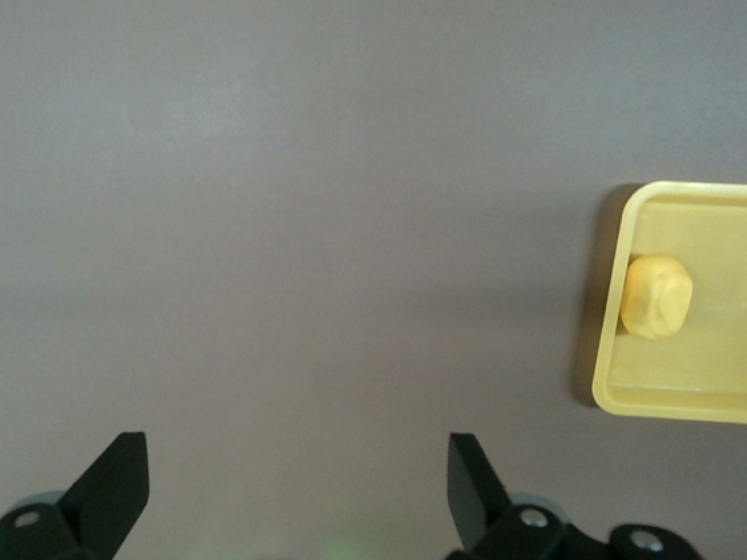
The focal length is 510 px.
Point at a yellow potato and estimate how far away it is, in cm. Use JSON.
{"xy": [659, 282], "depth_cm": 52.4}
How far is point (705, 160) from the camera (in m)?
0.528
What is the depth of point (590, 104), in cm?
52.5
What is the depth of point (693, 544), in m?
0.624
